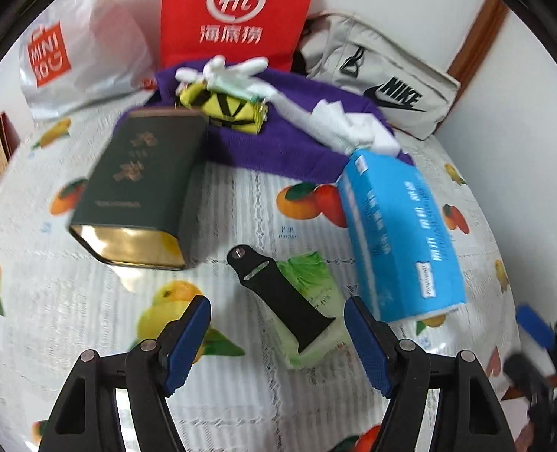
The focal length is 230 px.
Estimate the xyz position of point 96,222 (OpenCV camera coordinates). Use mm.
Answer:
(-102, -4, 98)

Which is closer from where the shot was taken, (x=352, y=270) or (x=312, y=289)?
(x=312, y=289)

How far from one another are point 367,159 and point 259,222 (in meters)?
0.11

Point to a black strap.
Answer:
[282, 294]

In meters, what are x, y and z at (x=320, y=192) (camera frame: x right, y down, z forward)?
(0.044, -0.035, 0.232)

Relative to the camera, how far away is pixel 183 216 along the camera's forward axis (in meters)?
0.13

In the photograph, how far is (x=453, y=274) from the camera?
0.14 metres

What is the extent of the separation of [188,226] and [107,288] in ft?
0.28

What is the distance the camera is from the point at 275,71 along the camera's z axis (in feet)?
1.02

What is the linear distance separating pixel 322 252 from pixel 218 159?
13.3 cm

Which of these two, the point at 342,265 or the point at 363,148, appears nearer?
the point at 342,265

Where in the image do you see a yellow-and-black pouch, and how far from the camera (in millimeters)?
(226,109), 239 millimeters

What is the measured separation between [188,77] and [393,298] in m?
0.36

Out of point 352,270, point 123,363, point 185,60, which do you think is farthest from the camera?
point 185,60

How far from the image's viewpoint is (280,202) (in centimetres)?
21.2

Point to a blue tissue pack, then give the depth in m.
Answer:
(400,235), 0.152 m

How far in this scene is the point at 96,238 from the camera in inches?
4.28

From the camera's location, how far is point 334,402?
0.13 metres

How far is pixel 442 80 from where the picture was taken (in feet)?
1.01

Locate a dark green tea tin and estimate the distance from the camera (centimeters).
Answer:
(140, 194), 11.2 centimeters

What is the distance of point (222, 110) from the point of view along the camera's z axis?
235 millimetres

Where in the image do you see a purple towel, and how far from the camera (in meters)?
(282, 146), 0.205 meters

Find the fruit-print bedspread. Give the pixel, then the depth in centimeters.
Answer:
(244,205), 20.1 centimeters
